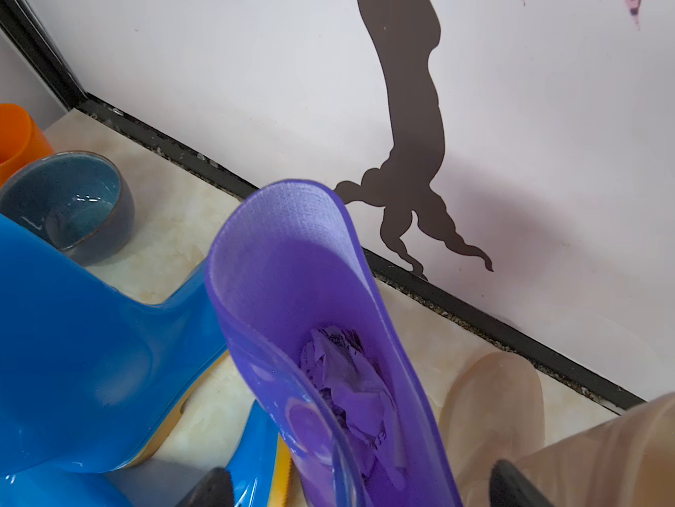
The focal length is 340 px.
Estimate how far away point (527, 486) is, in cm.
8.1
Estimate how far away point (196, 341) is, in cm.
33.8
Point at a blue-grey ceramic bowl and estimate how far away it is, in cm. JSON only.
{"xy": [65, 196], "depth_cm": 42.1}
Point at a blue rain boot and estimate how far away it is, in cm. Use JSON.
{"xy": [38, 369], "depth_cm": 20.2}
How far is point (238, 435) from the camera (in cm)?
34.5
